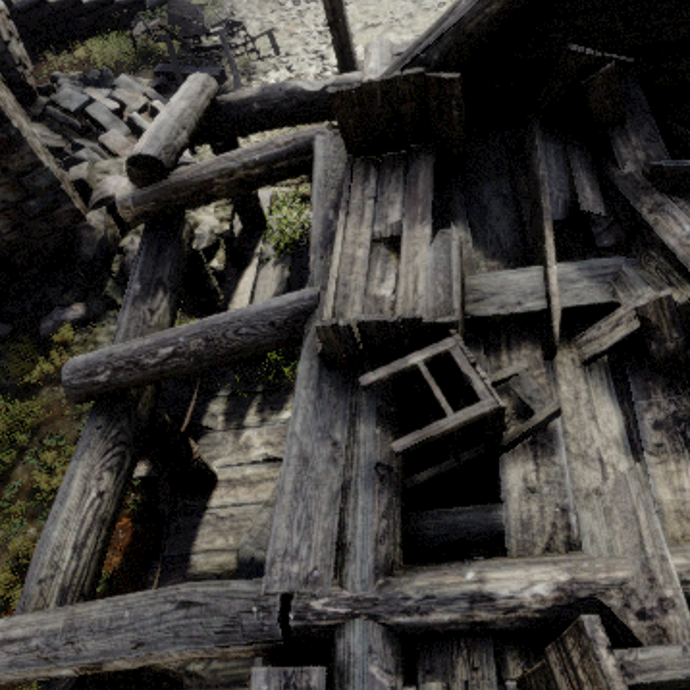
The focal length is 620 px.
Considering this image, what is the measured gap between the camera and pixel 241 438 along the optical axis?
304 inches

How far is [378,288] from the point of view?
435 cm

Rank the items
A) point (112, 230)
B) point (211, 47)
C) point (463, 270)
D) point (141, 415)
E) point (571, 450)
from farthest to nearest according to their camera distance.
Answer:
point (211, 47) > point (112, 230) > point (141, 415) > point (463, 270) > point (571, 450)

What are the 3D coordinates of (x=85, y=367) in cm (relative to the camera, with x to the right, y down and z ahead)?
(-215, 21, 533)

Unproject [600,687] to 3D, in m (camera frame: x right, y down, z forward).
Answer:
(1.01, 1.34, 2.27)

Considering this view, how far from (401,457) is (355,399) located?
0.48 meters

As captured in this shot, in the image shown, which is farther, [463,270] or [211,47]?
[211,47]

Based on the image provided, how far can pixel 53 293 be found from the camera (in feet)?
33.1

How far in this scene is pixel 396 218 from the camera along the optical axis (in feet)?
15.7

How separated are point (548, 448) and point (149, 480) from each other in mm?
5726

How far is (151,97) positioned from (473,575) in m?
13.6

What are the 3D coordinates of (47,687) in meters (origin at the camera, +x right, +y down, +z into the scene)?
(-2.23, 2.60, 4.63)

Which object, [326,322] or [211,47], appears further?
[211,47]

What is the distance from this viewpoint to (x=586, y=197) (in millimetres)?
4570

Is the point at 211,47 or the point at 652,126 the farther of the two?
the point at 211,47

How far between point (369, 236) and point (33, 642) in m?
3.48

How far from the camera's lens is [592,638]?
237 centimetres

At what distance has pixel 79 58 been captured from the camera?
16369 millimetres

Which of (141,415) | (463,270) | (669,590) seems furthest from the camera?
(141,415)

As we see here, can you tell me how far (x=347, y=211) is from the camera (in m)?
4.95

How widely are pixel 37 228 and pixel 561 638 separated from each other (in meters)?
9.60

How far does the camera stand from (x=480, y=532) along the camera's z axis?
3439 millimetres

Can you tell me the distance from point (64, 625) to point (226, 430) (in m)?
4.21
